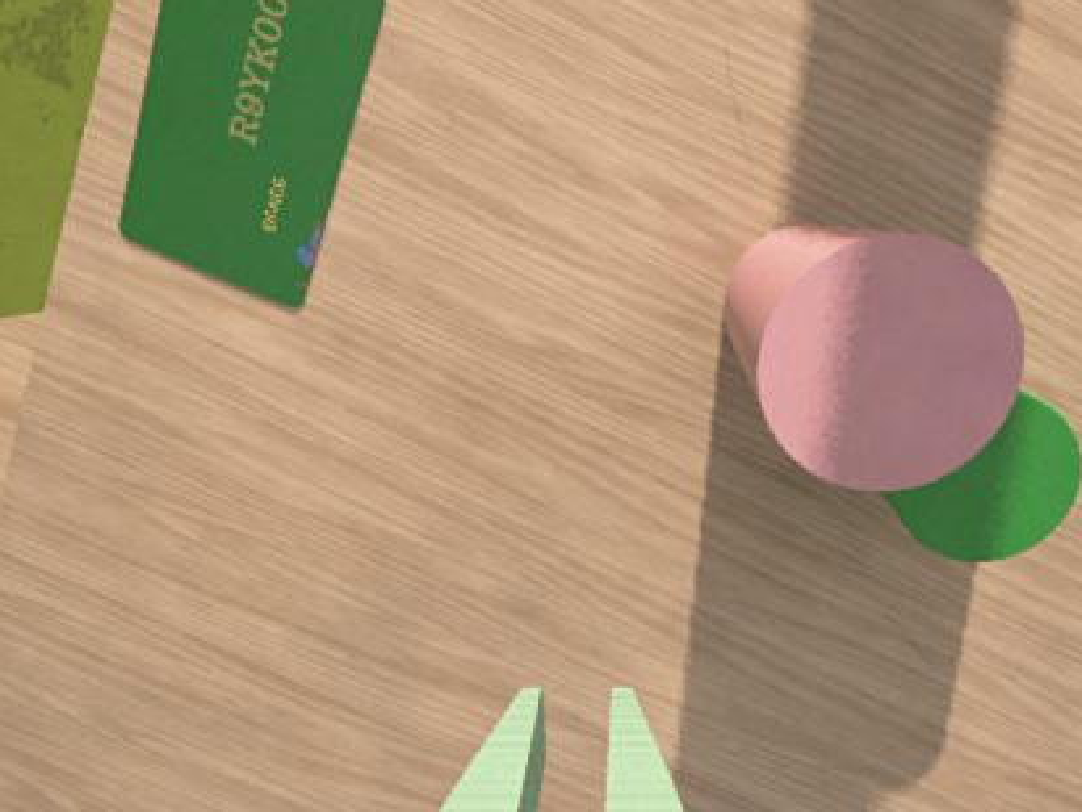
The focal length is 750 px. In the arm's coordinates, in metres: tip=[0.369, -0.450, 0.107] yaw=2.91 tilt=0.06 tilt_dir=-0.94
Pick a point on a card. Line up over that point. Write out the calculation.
Card: pixel (248, 106)
Going straight down, the gripper lands at: (624, 475)
Error right in the picture ≈ -0.097 m
Error up in the picture ≈ 0.102 m
Picture right, in the arm's axes = (cos(yaw), sin(yaw)) = (cos(2.91), sin(2.91)) = (-0.973, 0.230)
Picture up, in the arm's axes = (-sin(yaw), cos(yaw)) = (-0.230, -0.973)
Move = error right × picture right + error up × picture up = -0.097 × (-0.973, 0.230) + 0.102 × (-0.230, -0.973) = (0.071, -0.122) m
New position = tip + move = (0.369, -0.450) + (0.071, -0.122) = (0.440, -0.572) m
Length of the move = √(0.071² + (-0.122)²) = 0.141 m
Lined up before the move (within 0.02 m)? 0.141 ≥ 0.02, so no
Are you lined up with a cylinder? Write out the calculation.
Cylinder: pixel (875, 350)
Going straight down, the gripper lands at: (624, 475)
Error right in the picture ≈ 0.047 m
Error up in the picture ≈ 0.052 m
Picture right, in the arm's axes = (cos(yaw), sin(yaw)) = (cos(2.91), sin(2.91)) = (-0.973, 0.230)
Picture up, in the arm's axes = (-sin(yaw), cos(yaw)) = (-0.230, -0.973)
Move = error right × picture right + error up × picture up = 0.047 × (-0.973, 0.230) + 0.052 × (-0.230, -0.973) = (-0.058, -0.040) m
New position = tip + move = (0.369, -0.450) + (-0.058, -0.040) = (0.311, -0.490) m
Length of the move = √((-0.058)² + (-0.040)²) = 0.070 m
Lined up (within 0.02 m)? 0.070 ≥ 0.02, so no
